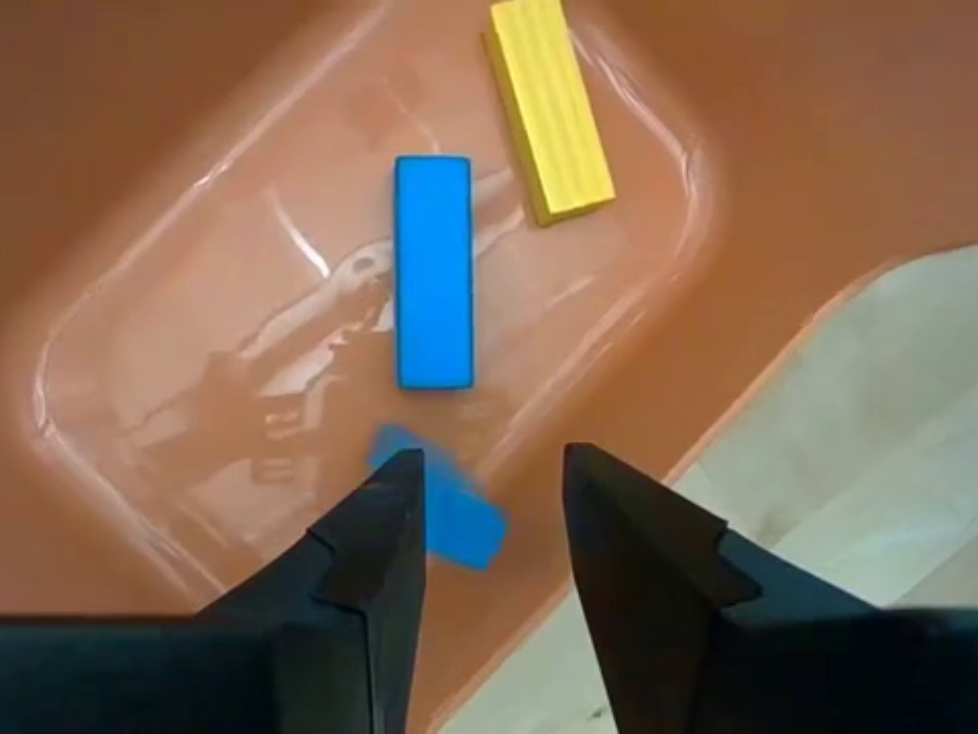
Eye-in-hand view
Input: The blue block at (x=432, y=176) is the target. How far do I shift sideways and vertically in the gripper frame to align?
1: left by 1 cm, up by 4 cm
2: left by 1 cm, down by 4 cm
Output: 1: left by 1 cm, up by 4 cm
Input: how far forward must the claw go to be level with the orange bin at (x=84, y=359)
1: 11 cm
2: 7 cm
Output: 1: 11 cm
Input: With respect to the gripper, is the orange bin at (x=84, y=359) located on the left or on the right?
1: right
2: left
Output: 2: left
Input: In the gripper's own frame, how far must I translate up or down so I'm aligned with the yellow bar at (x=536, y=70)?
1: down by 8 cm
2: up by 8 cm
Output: 2: up by 8 cm
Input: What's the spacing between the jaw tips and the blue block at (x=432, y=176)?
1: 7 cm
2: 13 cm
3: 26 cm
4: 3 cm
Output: 2: 13 cm
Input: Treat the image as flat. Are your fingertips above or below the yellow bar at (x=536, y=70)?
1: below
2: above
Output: 1: below
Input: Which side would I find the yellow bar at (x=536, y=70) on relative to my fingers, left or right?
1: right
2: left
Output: 1: right
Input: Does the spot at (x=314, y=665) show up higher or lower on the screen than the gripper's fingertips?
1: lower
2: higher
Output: 1: lower
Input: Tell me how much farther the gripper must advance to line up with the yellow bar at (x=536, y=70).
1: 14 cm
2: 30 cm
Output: 1: 14 cm
